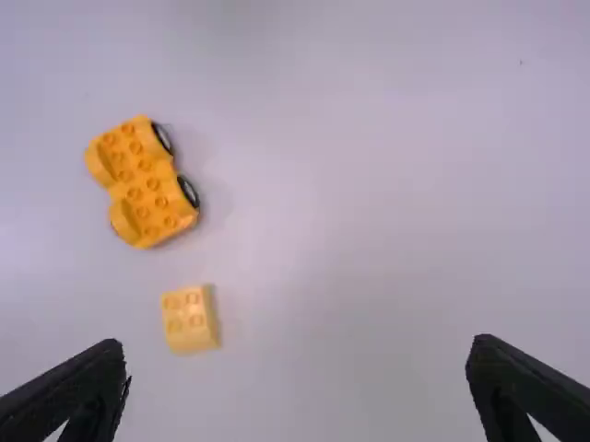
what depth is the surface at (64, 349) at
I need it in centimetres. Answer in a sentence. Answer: The distance from the camera to the surface at (64, 349) is 27.5 centimetres.
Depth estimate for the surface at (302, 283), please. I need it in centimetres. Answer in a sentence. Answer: In camera coordinates, the surface at (302, 283) has a depth of 27.1 centimetres.
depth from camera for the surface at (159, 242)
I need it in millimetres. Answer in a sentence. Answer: Seen from the camera, the surface at (159, 242) lies at a depth of 281 millimetres.
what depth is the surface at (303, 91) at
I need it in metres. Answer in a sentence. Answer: The estimated depth of the surface at (303, 91) from the camera is 0.290 metres.
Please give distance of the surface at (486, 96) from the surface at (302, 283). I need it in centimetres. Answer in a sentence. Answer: From the surface at (486, 96) to the surface at (302, 283) it is 20.5 centimetres.
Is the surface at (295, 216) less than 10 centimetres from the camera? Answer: no
